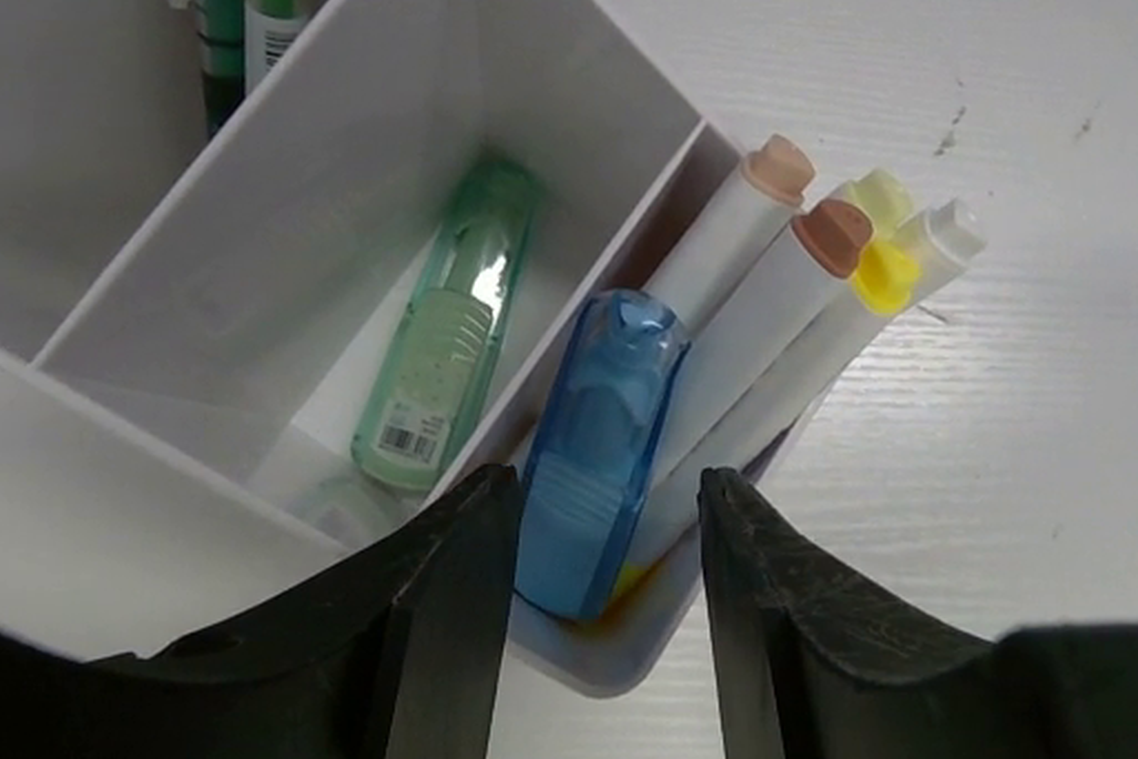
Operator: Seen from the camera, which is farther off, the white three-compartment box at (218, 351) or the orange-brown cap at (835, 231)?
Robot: The white three-compartment box, I'd say.
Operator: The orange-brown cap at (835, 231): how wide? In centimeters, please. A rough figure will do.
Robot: It measures about 1 centimeter.
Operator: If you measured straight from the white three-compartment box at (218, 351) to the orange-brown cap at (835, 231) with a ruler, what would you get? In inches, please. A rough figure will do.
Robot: Somewhere around 4 inches.
